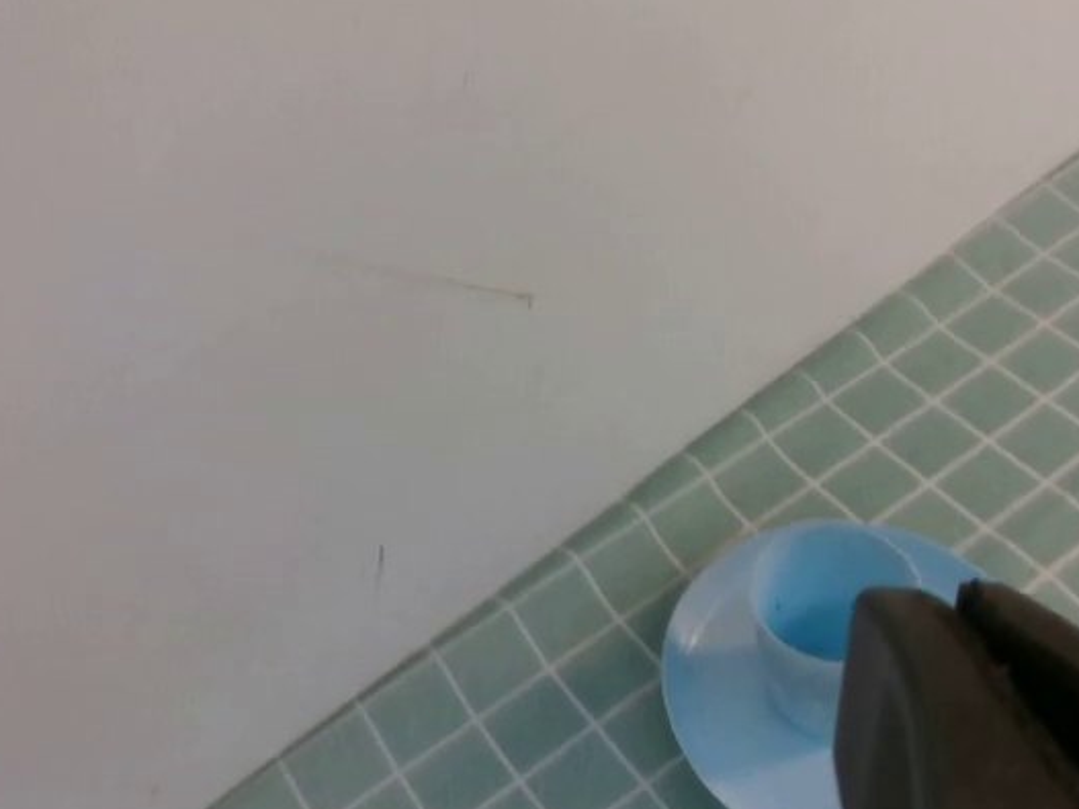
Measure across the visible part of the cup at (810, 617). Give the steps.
Actual size ≈ 9.1 cm
Edge pixels: (770, 689), (862, 527)
Size in the image = √((862 - 770)² + (689 - 527)²) = 186 px
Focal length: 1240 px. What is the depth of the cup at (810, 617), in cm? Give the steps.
Depth = focal length · actual size / size in the image = 1240 · 9.1 / 186 = 60.7 cm
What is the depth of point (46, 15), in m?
0.379
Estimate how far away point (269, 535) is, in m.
0.555
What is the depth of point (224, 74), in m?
0.425
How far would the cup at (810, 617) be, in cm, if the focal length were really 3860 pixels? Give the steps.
Depth = focal length · actual size / size in the image = 3860 · 9.1 / 186 = 188.8 cm
